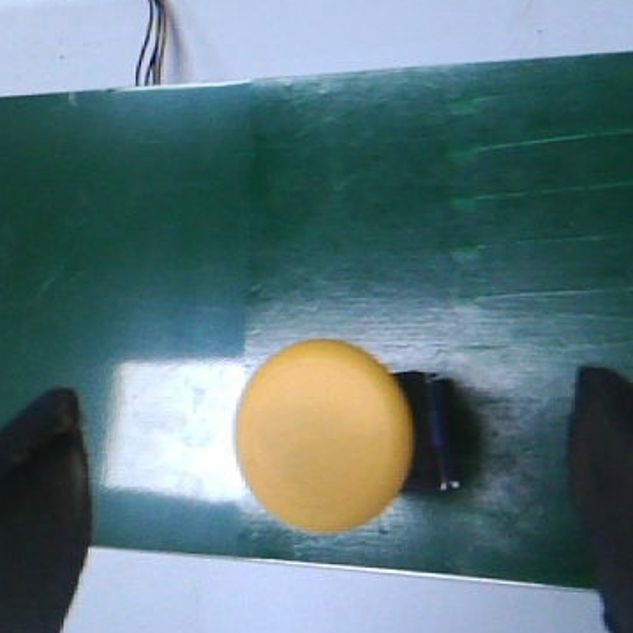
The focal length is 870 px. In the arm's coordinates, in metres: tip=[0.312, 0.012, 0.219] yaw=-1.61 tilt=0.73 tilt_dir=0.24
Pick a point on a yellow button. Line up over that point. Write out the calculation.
Yellow button: at (325, 420)
Spot straight below the gripper: (451, 478)
Gap right in the picture ≈ -0.018 m
Gap up in the picture ≈ 0.009 m
Picture right, in the arm's axes = (cos(yaw), sin(yaw)) = (cos(-1.61), sin(-1.61)) = (-0.039, -0.999)
Picture up, in the arm's axes = (-sin(yaw), cos(yaw)) = (0.999, -0.039)
Move = gap right * picture right + gap up * picture up = -0.018 * (-0.039, -0.999) + 0.009 * (0.999, -0.039) = (0.010, 0.018) m
Target = tip + move = (0.312, 0.012) + (0.010, 0.018) = (0.322, 0.030) m
Length of the move = sqrt(0.010^2 + 0.018^2) = 0.021 m
Lined up before moving (within 0.02 m)? 0.021 >= 0.02, so no
